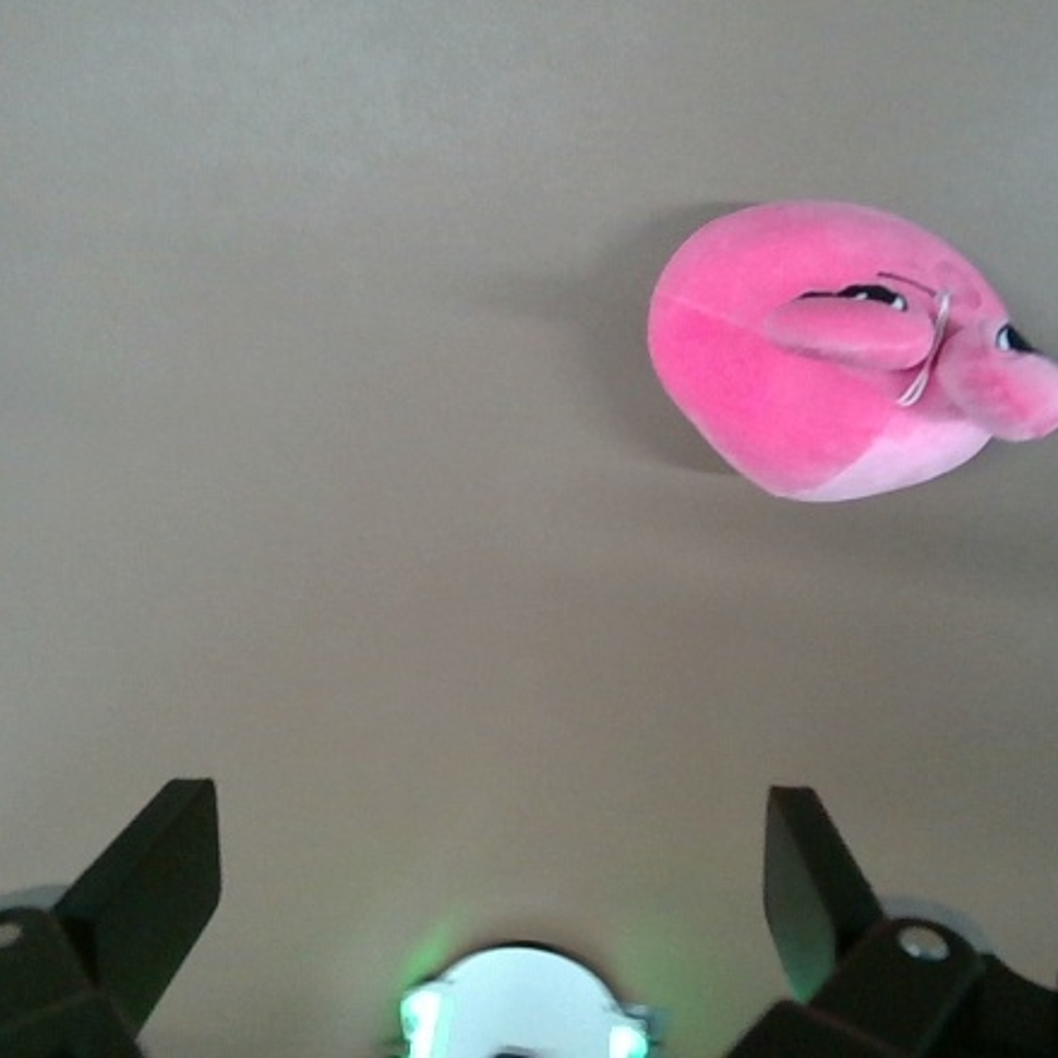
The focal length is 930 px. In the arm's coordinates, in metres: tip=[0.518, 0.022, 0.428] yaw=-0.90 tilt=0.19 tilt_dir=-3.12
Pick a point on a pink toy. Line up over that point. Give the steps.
Pink toy: pixel (828, 344)
Where the gripper would land: (610, 433)
Gap right in the image ≈ 0.095 m
Gap up in the image ≈ 0.069 m
Image right, in the arm's axes = (cos(yaw), sin(yaw)) = (cos(-0.90), sin(-0.90)) = (0.622, -0.783)
Image up, in the arm's axes = (-sin(yaw), cos(yaw)) = (0.783, 0.622)
Move = gap right · image right + gap up · image up = 0.095 · (0.622, -0.783) + 0.069 · (0.783, 0.622) = (0.113, -0.031) m
Goal = tip + move = (0.518, 0.022) + (0.113, -0.031) = (0.631, -0.009) m
Length of the move = √(0.113² + (-0.031)²) = 0.117 m
Lined up already (within 0.02 m)? 0.117 ≥ 0.02, so no
